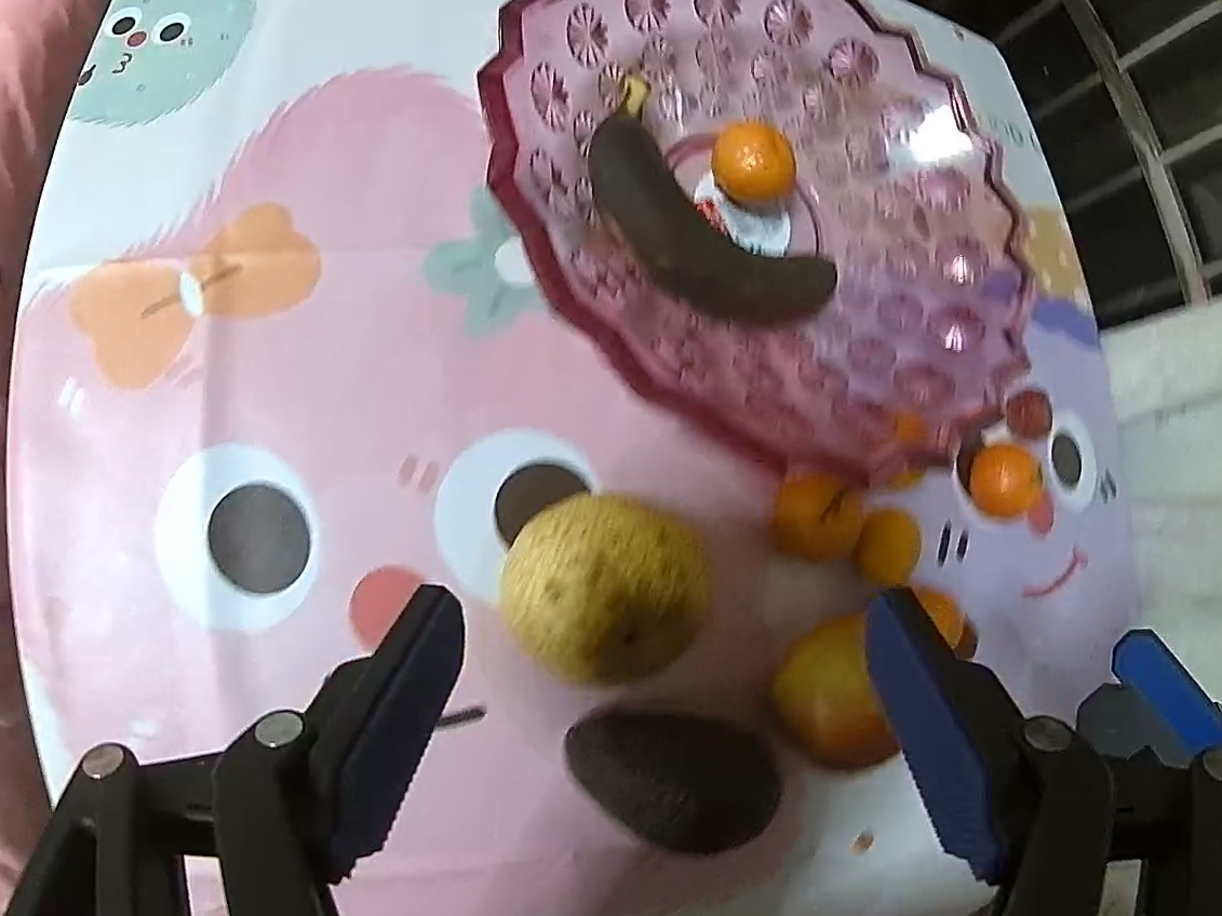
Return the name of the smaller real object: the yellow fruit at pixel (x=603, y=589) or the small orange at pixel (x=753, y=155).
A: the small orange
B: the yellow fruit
A
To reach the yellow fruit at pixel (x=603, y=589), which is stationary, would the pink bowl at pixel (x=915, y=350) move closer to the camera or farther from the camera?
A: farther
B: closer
B
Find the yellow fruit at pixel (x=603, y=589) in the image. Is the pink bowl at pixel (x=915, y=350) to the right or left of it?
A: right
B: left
A
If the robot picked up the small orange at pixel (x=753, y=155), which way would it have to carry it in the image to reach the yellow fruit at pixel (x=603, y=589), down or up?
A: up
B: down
B
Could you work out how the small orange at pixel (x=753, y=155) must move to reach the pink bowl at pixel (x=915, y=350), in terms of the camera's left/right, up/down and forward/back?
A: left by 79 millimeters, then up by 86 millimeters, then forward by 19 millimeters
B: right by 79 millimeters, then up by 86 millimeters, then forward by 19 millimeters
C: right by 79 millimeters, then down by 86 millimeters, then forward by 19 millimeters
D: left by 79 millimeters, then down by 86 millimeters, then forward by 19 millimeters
C
